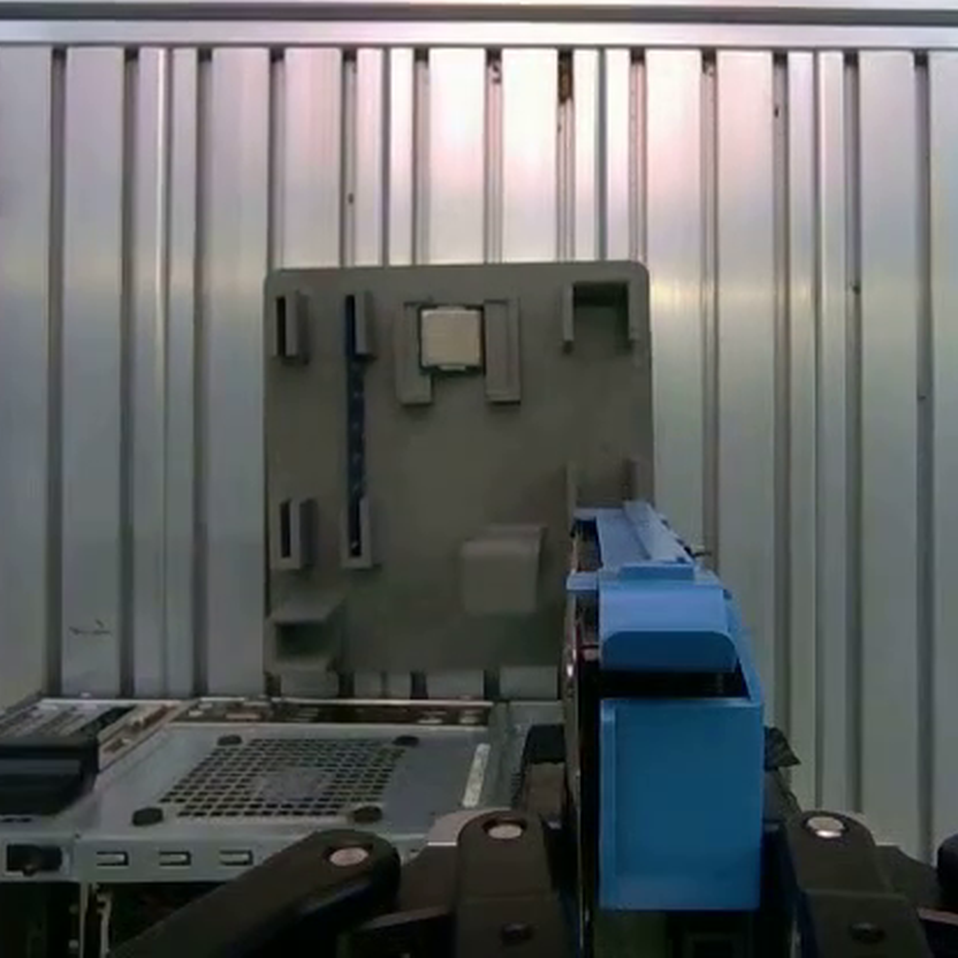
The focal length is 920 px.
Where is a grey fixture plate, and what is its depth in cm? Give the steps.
Position in the image: (459, 477)
Edge pixels: (459, 265), (459, 687)
Span in pixels = 687 - 265 = 422 px
Physical span: about 22.9 cm
Depth = focal length * physical span / span in pixels = 920 * 22.9 / 422 = 49.9 cm
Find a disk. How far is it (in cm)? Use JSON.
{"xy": [662, 754], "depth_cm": 11.3}
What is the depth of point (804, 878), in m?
0.10
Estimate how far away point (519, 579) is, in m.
0.35
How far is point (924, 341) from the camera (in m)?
0.51
